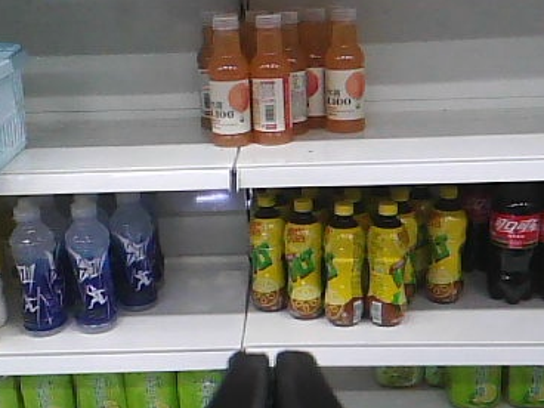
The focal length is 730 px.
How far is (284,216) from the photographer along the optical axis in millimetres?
1202

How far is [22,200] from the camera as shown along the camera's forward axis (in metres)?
1.164

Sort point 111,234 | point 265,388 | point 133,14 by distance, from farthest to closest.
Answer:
point 133,14
point 111,234
point 265,388

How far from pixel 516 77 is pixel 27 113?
904 mm

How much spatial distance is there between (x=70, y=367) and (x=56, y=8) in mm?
639

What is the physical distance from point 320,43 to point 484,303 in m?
0.523

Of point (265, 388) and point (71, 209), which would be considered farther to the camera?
point (71, 209)

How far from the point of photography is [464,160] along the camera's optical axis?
103.4cm

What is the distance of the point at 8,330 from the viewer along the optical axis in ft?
4.015

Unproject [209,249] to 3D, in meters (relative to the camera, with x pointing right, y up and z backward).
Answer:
(-0.129, -0.092, -1.483)

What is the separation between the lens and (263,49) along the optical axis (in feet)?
3.691

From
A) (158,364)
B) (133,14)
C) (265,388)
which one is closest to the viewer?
(265,388)

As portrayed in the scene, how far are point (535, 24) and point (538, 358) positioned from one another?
58.7 cm

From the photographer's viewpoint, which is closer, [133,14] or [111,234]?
[111,234]

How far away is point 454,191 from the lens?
1211 millimetres

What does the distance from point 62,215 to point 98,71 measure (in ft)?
0.966

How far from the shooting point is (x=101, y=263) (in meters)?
1.186

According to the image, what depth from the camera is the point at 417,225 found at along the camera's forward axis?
4.088ft

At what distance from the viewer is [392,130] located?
121.1 cm

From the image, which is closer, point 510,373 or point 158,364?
point 158,364

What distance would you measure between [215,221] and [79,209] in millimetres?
357

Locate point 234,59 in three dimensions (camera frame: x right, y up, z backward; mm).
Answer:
(-58, 220, -1120)

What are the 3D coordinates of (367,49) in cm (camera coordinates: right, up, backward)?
(17.2, 28.1, -133.6)
